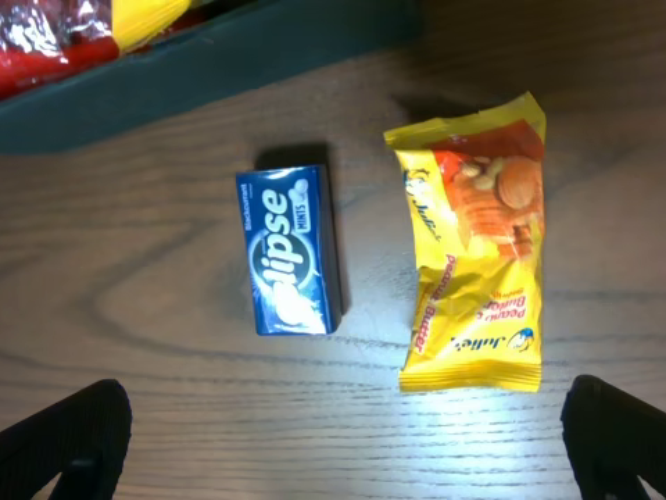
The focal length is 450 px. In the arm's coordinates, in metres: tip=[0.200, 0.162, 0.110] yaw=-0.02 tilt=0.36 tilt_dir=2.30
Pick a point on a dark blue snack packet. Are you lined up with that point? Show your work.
Dark blue snack packet: pixel (283, 195)
Spot straight below the gripper: (409, 281)
Offset right in the image: about -0.053 m
Offset up in the image: about 0.040 m
Image right, in the arm's axes = (cos(yaw), sin(yaw)) = (cos(-0.02), sin(-0.02)) = (1.000, -0.020)
Image up, in the arm's axes = (-sin(yaw), cos(yaw)) = (0.020, 1.000)
Move = offset right * image right + offset up * image up = -0.053 * (1.000, -0.020) + 0.040 * (0.020, 1.000) = (-0.052, 0.041) m
Goal = tip + move = (0.200, 0.162) + (-0.052, 0.041) = (0.148, 0.203) m
Length of the move = sqrt((-0.052)^2 + 0.041^2) = 0.066 m
Lined up (within 0.02 m)? 0.066 >= 0.02, so no
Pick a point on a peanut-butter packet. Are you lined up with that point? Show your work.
Peanut-butter packet: pixel (472, 157)
Spot straight below the gripper: (409, 281)
Offset right in the image: about 0.025 m
Offset up in the image: about 0.056 m
Image right, in the arm's axes = (cos(yaw), sin(yaw)) = (cos(-0.02), sin(-0.02)) = (1.000, -0.020)
Image up, in the arm's axes = (-sin(yaw), cos(yaw)) = (0.020, 1.000)
Move = offset right * image right + offset up * image up = 0.025 * (1.000, -0.020) + 0.056 * (0.020, 1.000) = (0.026, 0.056) m
Goal = tip + move = (0.200, 0.162) + (0.026, 0.056) = (0.226, 0.218) m
Length of the move = sqrt(0.026^2 + 0.056^2) = 0.062 m
Lined up (within 0.02 m)? 0.062 >= 0.02, so no
